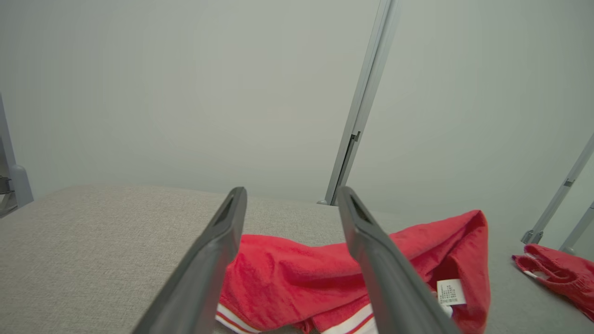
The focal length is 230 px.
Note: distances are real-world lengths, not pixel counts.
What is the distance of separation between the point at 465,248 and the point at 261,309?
0.230 metres

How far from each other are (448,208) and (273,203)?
0.807 metres

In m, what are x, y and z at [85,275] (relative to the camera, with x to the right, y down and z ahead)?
(-0.221, 0.118, 0.230)

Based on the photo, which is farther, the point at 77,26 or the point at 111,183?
the point at 111,183

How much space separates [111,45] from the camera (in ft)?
1.788

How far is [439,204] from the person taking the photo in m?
0.906

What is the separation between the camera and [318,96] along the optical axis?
68.3 cm

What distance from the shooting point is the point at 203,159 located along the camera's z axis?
0.691m

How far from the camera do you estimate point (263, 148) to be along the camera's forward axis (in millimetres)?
711

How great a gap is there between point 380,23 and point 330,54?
171 millimetres

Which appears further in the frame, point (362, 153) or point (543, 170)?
point (543, 170)

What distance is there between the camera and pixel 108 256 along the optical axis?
258 mm

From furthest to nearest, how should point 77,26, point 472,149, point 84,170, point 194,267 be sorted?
point 472,149, point 84,170, point 77,26, point 194,267

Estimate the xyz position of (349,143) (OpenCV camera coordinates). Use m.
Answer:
(0.178, -0.064, 0.769)

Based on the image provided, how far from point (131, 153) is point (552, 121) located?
148.7cm

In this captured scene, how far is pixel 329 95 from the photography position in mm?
687

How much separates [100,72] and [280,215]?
1.925 feet

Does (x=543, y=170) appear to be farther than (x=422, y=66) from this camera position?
Yes

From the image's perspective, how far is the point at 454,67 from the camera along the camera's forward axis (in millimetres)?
718

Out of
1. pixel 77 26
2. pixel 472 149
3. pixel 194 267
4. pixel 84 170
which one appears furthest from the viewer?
pixel 472 149

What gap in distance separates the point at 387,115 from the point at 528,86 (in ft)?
1.777

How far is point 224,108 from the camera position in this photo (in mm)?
649

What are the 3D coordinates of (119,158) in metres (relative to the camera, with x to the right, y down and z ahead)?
(-0.506, -0.011, 0.648)
